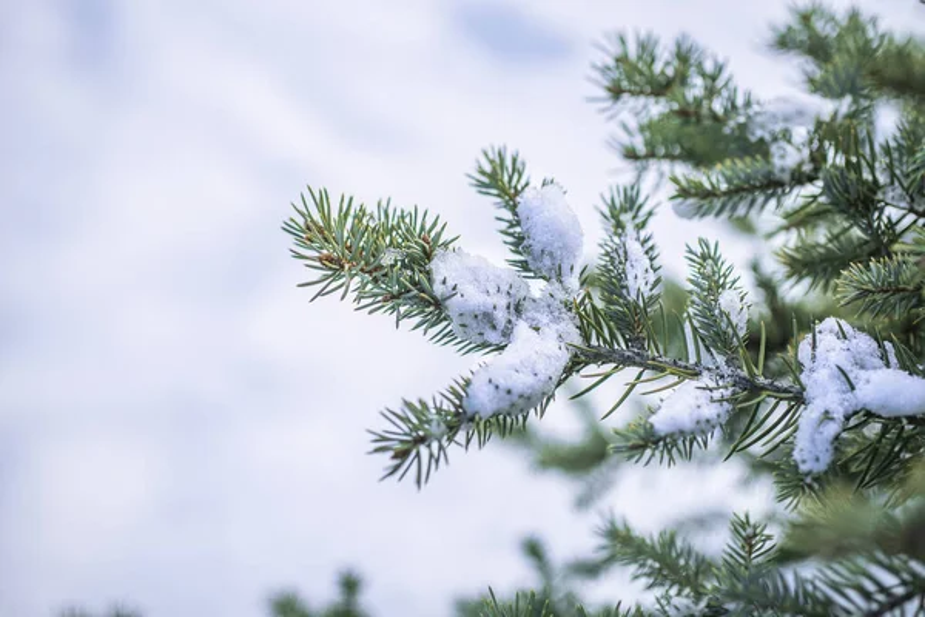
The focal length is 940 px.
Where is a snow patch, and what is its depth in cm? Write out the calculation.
Position in the image: (518, 374)
Edge pixels: (467, 412), (560, 340)
Size in the image = √((560 − 467)² + (412 − 340)²) = 118 px
Real size ≈ 4.9 cm
Distance = focal length × real size / size in the image = 940 × 4.9 / 118 = 39.0 cm
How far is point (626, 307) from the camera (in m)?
0.447
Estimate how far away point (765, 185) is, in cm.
56.9
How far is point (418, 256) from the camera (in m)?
0.435
